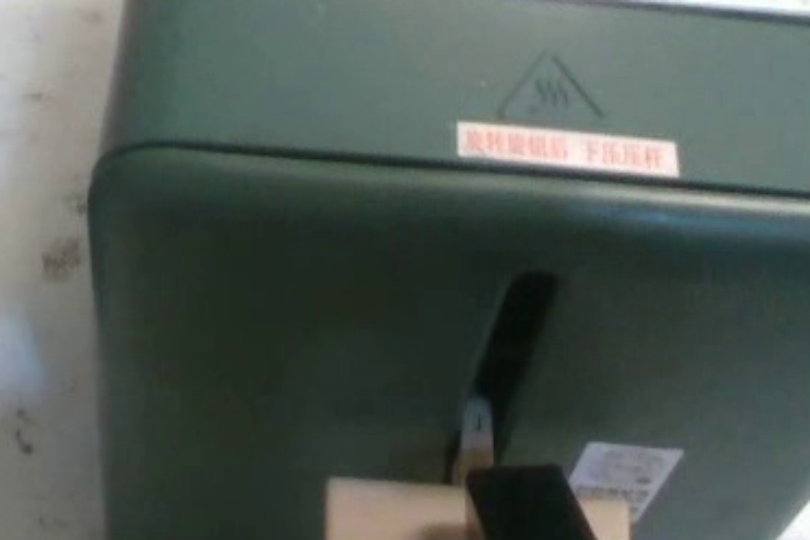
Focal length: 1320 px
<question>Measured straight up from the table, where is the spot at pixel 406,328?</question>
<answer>Roughly 0.129 metres</answer>
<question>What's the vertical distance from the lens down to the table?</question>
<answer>Roughly 0.289 metres</answer>
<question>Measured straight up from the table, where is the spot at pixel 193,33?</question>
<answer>Roughly 0.157 metres</answer>
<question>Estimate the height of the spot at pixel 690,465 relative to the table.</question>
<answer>Roughly 0.094 metres</answer>
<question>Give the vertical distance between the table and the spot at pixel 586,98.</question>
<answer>Roughly 0.158 metres</answer>
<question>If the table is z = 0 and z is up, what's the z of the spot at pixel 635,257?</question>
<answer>Roughly 0.149 metres</answer>
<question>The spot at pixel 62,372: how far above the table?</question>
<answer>Roughly 0.000 metres</answer>
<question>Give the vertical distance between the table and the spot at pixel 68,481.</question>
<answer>Roughly 0.000 metres</answer>
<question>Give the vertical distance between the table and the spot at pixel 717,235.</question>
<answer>Roughly 0.153 metres</answer>
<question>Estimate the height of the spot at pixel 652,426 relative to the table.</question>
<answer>Roughly 0.106 metres</answer>
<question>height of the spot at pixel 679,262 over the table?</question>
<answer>Roughly 0.149 metres</answer>
